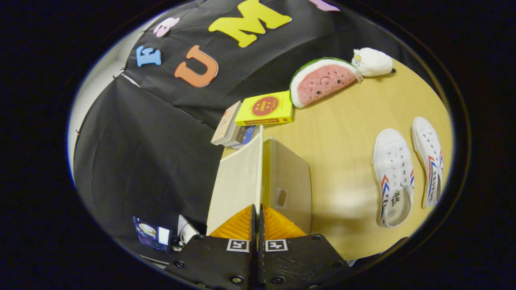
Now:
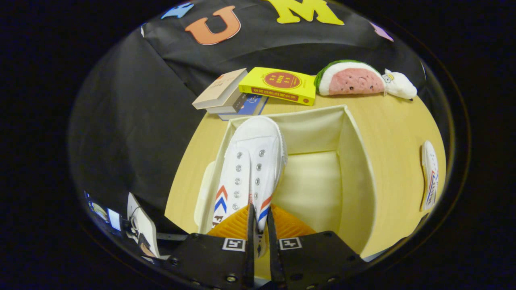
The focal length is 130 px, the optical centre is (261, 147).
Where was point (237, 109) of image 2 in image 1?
[240, 140]
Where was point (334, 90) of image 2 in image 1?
[305, 101]
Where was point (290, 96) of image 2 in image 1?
[272, 120]
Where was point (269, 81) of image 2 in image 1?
[255, 111]
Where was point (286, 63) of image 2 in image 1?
[270, 83]
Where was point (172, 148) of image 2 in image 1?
[210, 174]
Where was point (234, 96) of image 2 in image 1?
[235, 130]
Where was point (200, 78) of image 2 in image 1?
[213, 115]
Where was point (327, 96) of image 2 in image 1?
[304, 107]
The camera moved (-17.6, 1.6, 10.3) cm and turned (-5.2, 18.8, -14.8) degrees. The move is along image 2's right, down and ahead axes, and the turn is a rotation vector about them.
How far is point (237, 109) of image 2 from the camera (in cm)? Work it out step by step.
In image 1: (240, 140)
Lens distortion: too large to triangulate
Depth by eye ≈ 43.6 cm
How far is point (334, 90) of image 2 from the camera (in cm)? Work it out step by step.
In image 1: (305, 101)
Lens distortion: too large to triangulate
Depth by eye ≈ 34.7 cm
